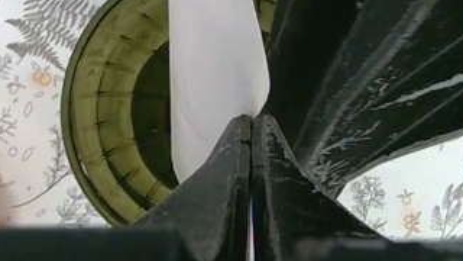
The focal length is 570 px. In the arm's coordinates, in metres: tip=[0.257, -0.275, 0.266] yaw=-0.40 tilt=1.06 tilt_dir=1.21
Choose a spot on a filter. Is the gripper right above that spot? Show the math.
Filter: pixel (206, 28)
Spot straight below the gripper: (278, 156)
Error right in the image ≈ -0.012 m
Error up in the image ≈ 0.026 m
Image right, in the arm's axes = (cos(yaw), sin(yaw)) = (cos(-0.40), sin(-0.40)) = (0.921, -0.389)
Image up, in the arm's axes = (-sin(yaw), cos(yaw)) = (0.389, 0.921)
Move = error right × image right + error up × image up = -0.012 × (0.921, -0.389) + 0.026 × (0.389, 0.921) = (-0.001, 0.029) m
Target = tip + move = (0.257, -0.275) + (-0.001, 0.029) = (0.256, -0.246) m
Length of the move = √((-0.001)² + 0.029²) = 0.029 m
Lined up (within 0.02 m)? 0.029 ≥ 0.02, so no
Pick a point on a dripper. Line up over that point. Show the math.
Dripper: pixel (113, 90)
Spot straight below the gripper: (278, 156)
Error right in the image ≈ -0.057 m
Error up in the image ≈ 0.019 m
Image right, in the arm's axes = (cos(yaw), sin(yaw)) = (cos(-0.40), sin(-0.40)) = (0.921, -0.389)
Image up, in the arm's axes = (-sin(yaw), cos(yaw)) = (0.389, 0.921)
Move = error right × image right + error up × image up = -0.057 × (0.921, -0.389) + 0.019 × (0.389, 0.921) = (-0.045, 0.040) m
Target = tip + move = (0.257, -0.275) + (-0.045, 0.040) = (0.212, -0.235) m
Length of the move = √((-0.045)² + 0.040²) = 0.060 m
Lined up before moving (within 0.02 m)? 0.060 ≥ 0.02, so no
